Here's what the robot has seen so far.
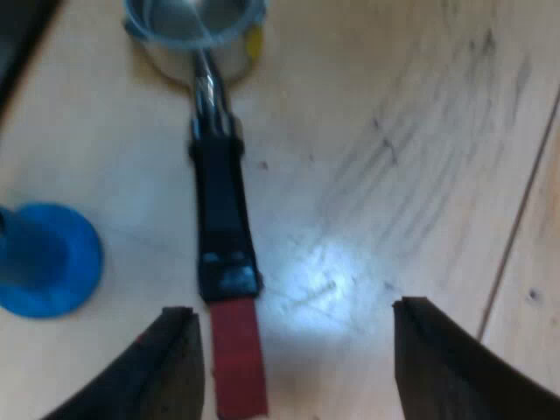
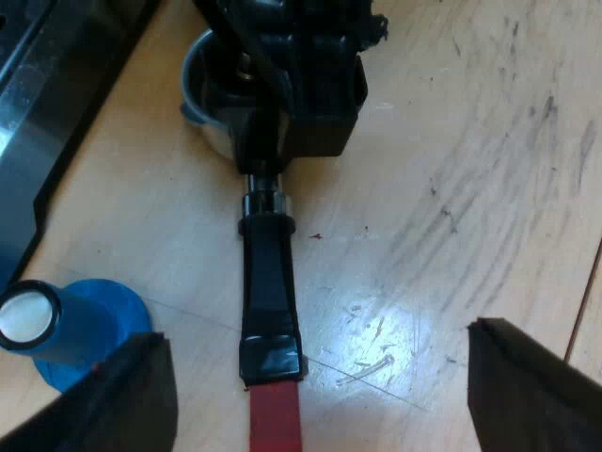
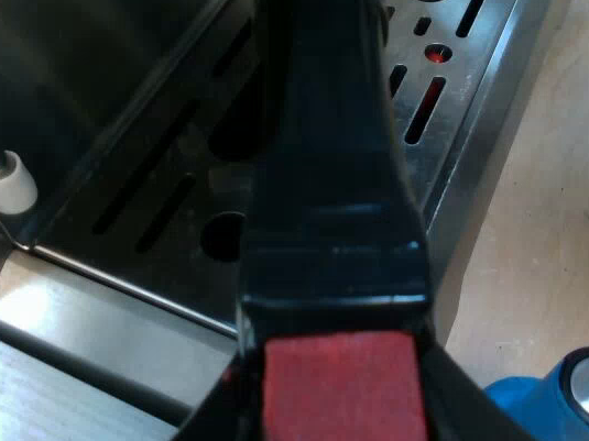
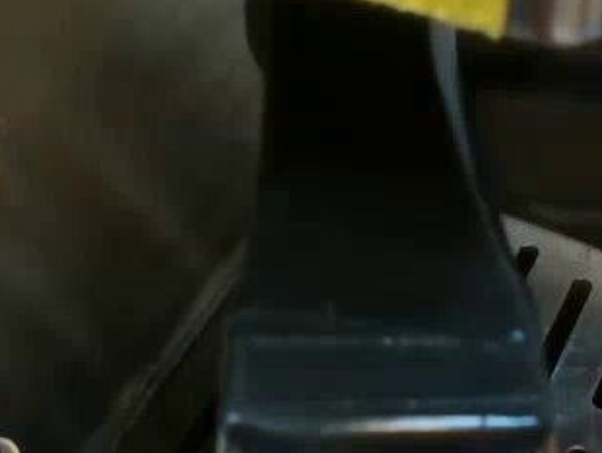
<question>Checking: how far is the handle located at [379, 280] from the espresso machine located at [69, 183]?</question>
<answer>0.135 m</answer>
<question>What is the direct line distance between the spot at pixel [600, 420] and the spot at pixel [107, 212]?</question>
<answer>0.118 m</answer>
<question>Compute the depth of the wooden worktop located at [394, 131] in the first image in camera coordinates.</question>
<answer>0.264 m</answer>
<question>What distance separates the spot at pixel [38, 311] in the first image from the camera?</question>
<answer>0.228 m</answer>
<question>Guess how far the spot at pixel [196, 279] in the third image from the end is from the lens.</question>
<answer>0.264 m</answer>
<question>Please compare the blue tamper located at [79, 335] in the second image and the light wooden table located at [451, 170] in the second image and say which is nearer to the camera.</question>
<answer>The blue tamper</answer>
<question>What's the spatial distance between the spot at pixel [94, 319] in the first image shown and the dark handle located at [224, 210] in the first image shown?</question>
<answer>0.078 m</answer>
